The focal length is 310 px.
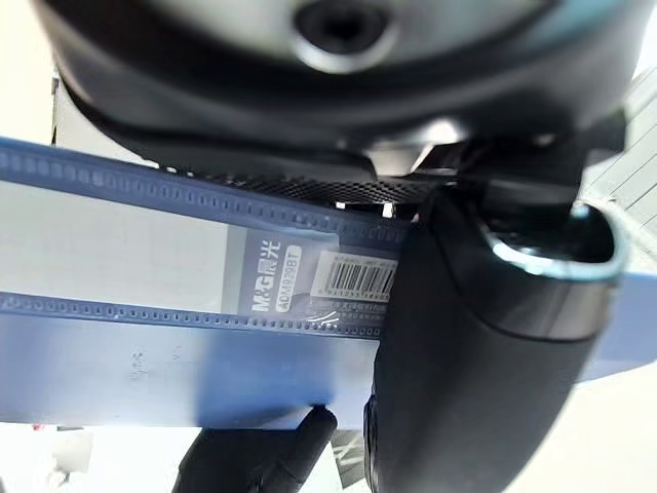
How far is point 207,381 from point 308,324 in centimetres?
4.5

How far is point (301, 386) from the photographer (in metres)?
0.111

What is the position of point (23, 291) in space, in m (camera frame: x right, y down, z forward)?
(-0.074, 0.007, 0.070)

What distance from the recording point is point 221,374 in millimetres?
100

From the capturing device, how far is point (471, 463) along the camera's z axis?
6.3 cm

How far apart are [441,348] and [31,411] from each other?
0.449 ft

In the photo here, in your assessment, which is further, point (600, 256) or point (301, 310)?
point (301, 310)

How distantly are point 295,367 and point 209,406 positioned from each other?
4.2cm

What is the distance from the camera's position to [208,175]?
6.1 centimetres

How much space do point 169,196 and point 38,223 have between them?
2.8 centimetres

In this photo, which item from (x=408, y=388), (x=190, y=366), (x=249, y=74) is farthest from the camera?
(x=190, y=366)

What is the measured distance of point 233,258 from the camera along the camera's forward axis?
7.1 cm

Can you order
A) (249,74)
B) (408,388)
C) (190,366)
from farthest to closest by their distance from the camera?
(190,366)
(408,388)
(249,74)

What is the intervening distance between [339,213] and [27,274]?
7.1cm

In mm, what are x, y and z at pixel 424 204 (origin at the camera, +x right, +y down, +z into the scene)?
(16, -11, 60)

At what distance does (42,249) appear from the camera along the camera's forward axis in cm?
6.5

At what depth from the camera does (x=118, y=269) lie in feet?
0.228

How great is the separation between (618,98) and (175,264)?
87 millimetres

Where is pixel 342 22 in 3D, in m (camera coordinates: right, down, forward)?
(0.000, -0.031, 0.039)

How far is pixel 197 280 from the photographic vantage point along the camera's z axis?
0.242 feet

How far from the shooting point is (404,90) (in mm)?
43

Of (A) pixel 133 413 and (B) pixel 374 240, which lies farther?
(A) pixel 133 413
